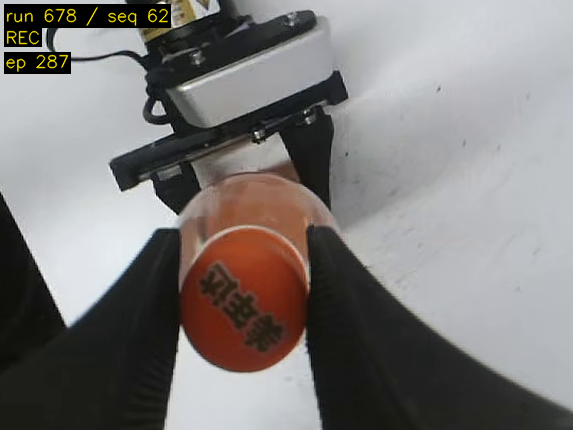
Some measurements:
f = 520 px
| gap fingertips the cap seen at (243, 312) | 1.5 cm |
